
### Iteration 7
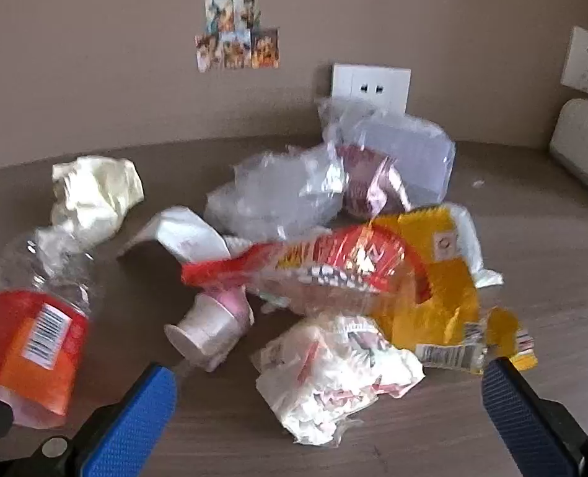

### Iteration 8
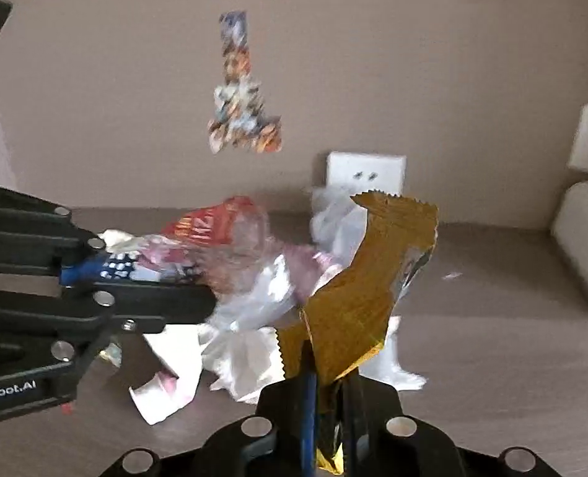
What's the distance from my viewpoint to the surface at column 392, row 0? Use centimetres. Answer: around 31.4cm
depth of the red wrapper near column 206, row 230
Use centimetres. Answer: around 12.9cm
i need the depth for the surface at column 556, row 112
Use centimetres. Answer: around 33.8cm
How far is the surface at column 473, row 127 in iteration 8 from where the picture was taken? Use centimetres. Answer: around 37.0cm
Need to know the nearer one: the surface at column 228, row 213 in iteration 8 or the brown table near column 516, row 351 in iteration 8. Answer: the surface at column 228, row 213 in iteration 8
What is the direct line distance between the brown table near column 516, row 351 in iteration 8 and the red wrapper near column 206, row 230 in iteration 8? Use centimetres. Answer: around 27.2cm
